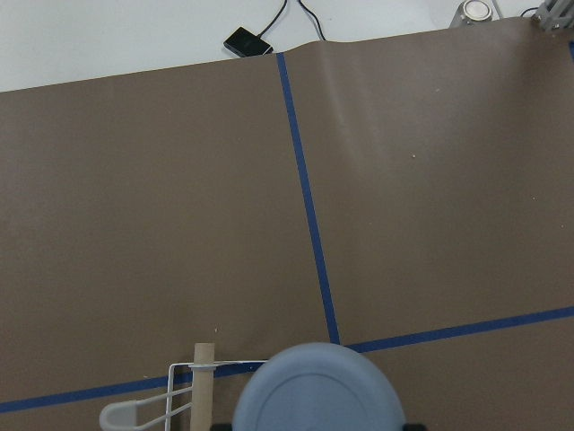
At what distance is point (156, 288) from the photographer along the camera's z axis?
0.471 meters

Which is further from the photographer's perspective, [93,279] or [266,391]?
[93,279]

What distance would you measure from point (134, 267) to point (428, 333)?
33.6 cm

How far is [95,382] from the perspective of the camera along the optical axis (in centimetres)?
44.0

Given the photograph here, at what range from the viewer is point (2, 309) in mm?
467

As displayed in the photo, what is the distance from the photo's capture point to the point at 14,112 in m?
0.549

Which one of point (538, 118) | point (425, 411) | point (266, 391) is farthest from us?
point (538, 118)

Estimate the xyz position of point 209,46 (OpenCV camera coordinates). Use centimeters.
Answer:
(-13.1, -28.8, 70.2)

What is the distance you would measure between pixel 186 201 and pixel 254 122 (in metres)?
0.135

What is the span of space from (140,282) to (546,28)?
0.635 m

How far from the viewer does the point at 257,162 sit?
52.0 centimetres

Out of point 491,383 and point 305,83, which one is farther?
point 305,83

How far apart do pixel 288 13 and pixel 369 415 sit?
0.704 meters

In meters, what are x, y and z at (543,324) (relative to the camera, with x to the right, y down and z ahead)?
(0.278, 0.117, 0.451)

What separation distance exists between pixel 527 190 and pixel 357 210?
0.680ft

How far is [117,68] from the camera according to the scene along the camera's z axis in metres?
0.687

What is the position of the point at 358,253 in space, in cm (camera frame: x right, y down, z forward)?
(8.2, 4.2, 48.0)

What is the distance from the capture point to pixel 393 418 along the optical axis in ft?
0.592

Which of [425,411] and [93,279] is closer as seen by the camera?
[425,411]

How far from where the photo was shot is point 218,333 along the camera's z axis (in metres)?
0.454

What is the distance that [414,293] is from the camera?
0.464 metres

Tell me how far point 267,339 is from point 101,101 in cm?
37.8

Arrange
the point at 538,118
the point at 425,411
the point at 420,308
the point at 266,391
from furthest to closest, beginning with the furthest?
1. the point at 538,118
2. the point at 420,308
3. the point at 425,411
4. the point at 266,391
